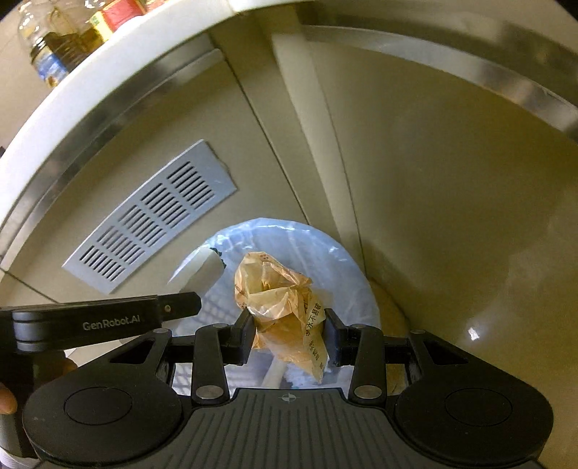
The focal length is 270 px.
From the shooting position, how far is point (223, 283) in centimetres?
34.5

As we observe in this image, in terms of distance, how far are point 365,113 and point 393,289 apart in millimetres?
271

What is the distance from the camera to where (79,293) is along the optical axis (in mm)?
281

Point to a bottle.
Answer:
(47, 47)

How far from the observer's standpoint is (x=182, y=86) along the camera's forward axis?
7.89 inches

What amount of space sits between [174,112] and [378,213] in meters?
0.23

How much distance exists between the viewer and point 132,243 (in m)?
0.28

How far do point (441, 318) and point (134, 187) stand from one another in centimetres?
35.6

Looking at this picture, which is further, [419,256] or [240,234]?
[240,234]

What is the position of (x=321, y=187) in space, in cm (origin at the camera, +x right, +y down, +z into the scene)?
(5.0, -9.1, 38.2)

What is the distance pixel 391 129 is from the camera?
0.502 ft

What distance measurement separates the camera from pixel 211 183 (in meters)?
0.29

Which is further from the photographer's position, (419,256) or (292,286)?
(419,256)

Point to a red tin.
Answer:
[122, 14]

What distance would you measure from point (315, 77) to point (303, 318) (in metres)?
0.19

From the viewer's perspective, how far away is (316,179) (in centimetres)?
36.5

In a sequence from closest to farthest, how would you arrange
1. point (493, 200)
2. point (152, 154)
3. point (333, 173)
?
point (493, 200), point (152, 154), point (333, 173)

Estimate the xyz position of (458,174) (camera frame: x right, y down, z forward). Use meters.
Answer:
(0.093, -0.041, 0.121)

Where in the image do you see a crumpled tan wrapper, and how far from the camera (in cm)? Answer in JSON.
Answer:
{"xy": [282, 307], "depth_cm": 12.4}

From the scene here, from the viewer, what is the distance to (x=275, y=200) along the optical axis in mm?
355
